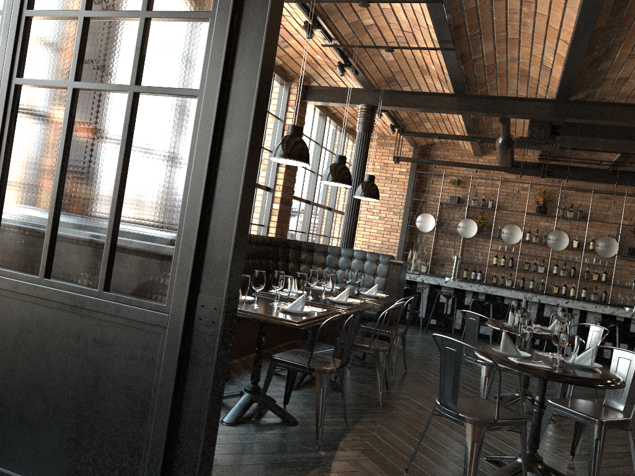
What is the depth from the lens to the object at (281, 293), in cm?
480.1
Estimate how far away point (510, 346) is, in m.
3.307
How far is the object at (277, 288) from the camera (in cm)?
399.0
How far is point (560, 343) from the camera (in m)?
3.167
